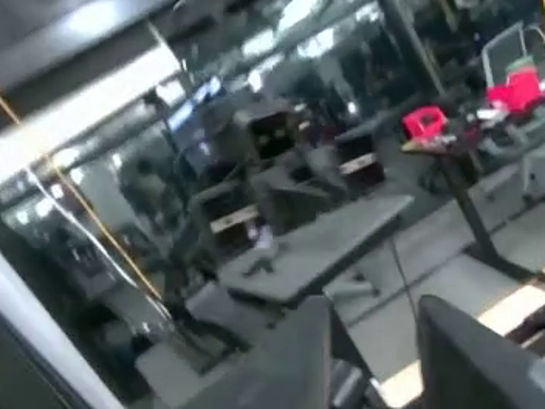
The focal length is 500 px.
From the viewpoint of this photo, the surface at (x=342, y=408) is 2 feet away.
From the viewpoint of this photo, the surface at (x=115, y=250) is 12 feet away.
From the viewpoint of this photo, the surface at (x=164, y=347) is 5 feet away.
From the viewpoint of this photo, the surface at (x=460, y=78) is 12 feet away.
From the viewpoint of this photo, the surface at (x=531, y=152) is 11 feet away.
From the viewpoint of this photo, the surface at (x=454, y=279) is 9 feet away.
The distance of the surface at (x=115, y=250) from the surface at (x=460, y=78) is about 9 feet.
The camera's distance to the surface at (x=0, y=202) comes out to 12 feet.
